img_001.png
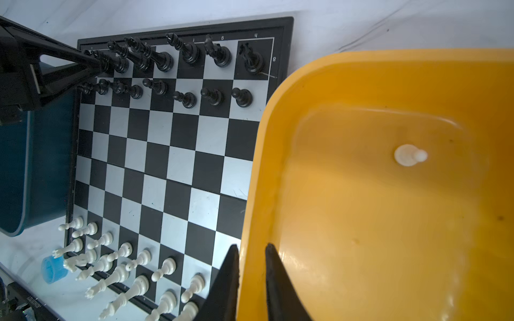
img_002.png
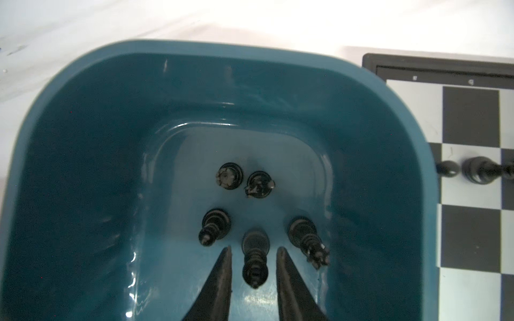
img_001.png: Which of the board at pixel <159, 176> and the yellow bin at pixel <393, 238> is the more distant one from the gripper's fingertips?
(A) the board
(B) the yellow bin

A

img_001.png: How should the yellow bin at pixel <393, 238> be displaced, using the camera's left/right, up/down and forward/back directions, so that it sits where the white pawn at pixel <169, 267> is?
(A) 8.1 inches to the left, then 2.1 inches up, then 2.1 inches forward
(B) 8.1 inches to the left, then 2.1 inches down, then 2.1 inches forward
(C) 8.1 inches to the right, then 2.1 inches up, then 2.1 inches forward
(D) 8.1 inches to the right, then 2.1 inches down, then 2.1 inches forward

B

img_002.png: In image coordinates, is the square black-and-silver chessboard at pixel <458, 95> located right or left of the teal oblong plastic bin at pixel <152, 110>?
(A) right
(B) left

A

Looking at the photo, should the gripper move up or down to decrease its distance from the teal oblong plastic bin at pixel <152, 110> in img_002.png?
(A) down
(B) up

B

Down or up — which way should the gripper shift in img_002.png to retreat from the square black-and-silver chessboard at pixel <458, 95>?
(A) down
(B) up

A

